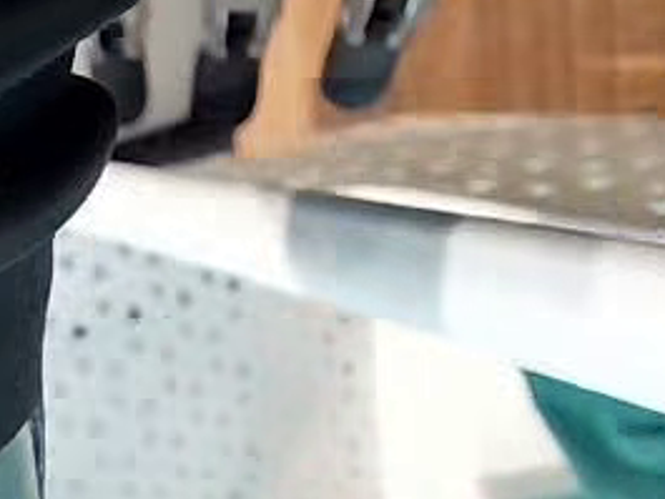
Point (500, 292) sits 9.7 cm from the camera.
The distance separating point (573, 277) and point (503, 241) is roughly 0.8 cm.
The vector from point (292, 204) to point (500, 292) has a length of 3.3 cm.
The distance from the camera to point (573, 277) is 9.3 cm.
